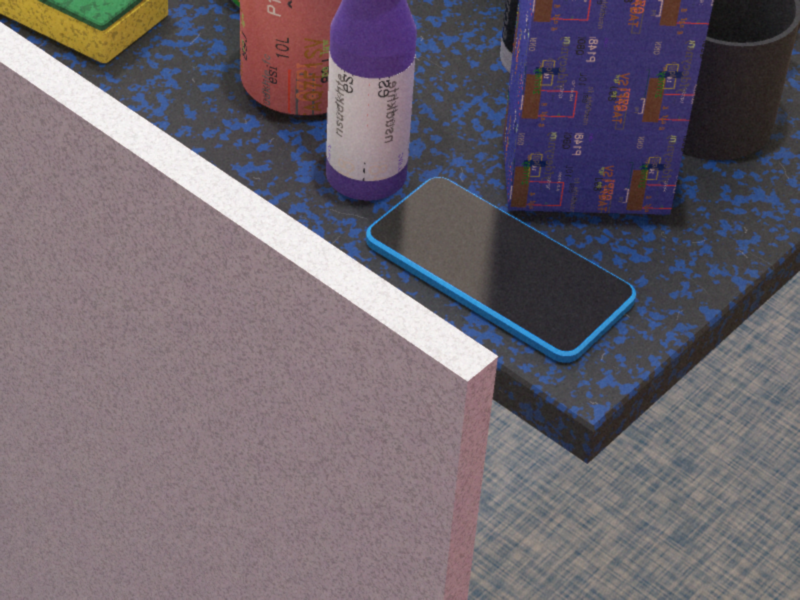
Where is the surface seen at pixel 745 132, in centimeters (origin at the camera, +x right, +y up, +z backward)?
(20.2, 9.8, -115.3)

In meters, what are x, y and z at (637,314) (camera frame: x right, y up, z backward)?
(0.129, -0.008, -1.072)

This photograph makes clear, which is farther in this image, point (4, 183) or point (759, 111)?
point (759, 111)

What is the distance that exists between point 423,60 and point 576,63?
0.614 feet

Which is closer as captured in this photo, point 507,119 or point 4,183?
point 4,183

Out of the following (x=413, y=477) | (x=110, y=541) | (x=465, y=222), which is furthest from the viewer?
(x=110, y=541)

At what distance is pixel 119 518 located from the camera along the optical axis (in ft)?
3.796

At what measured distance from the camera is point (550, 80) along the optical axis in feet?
3.465

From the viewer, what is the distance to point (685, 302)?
1.081 m

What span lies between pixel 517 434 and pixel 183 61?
1.100m

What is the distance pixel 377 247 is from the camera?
1.091m

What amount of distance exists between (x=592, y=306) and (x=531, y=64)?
134mm

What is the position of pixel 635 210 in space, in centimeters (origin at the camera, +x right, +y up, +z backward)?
(13.5, 5.1, -112.6)

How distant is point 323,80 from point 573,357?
235 millimetres

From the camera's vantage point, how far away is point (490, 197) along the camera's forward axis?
1.132m

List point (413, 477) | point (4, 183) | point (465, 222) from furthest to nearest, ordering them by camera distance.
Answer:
point (465, 222) > point (4, 183) > point (413, 477)

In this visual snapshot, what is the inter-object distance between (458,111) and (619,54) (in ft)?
0.533

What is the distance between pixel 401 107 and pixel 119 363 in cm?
20.8

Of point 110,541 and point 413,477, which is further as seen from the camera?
point 110,541

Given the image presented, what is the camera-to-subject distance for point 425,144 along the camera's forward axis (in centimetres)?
116.1

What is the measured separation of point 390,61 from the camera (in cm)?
105.5

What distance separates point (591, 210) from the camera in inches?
44.30

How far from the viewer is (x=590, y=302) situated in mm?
1066
